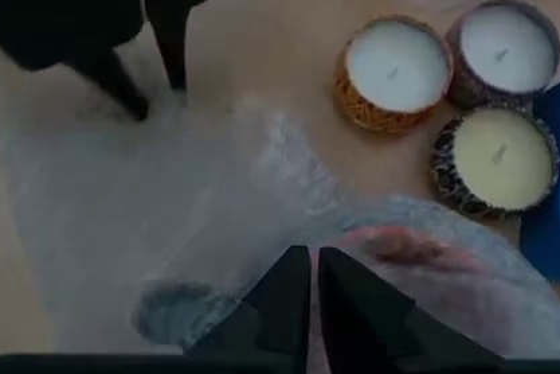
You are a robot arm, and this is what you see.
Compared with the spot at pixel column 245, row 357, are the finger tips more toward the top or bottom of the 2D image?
The finger tips are nearer the top of the 2D image than the spot at pixel column 245, row 357.

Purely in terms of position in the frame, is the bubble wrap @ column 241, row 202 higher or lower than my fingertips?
The bubble wrap @ column 241, row 202 is higher in the frame.

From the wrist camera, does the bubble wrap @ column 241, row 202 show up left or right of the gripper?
From the hand's current position, the bubble wrap @ column 241, row 202 is to the left.

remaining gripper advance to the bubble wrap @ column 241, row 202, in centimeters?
In the gripper's forward direction, the gap from the tips to the bubble wrap @ column 241, row 202 measures 13.7 cm.

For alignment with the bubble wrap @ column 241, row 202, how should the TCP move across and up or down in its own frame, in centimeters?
To line the gripper up with the bubble wrap @ column 241, row 202 in its own frame, it should move 2.8 cm left and 3.9 cm down.

